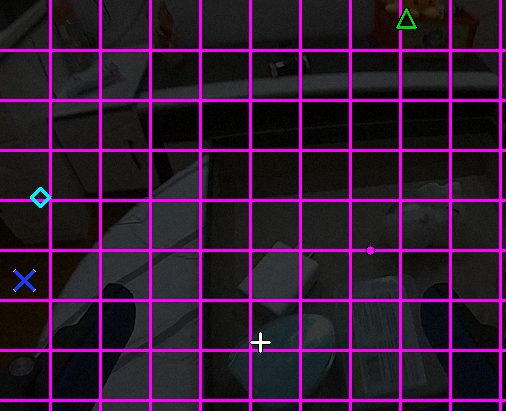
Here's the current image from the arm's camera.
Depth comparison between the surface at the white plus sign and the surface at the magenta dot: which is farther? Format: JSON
{"estimate": "surface at the magenta dot"}
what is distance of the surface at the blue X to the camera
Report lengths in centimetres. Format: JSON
{"estimate_cm": 113.9}
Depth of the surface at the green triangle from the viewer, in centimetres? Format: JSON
{"estimate_cm": 97.1}
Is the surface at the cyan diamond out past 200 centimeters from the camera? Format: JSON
{"estimate": false}
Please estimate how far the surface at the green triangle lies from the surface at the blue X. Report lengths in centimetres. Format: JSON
{"estimate_cm": 153.9}
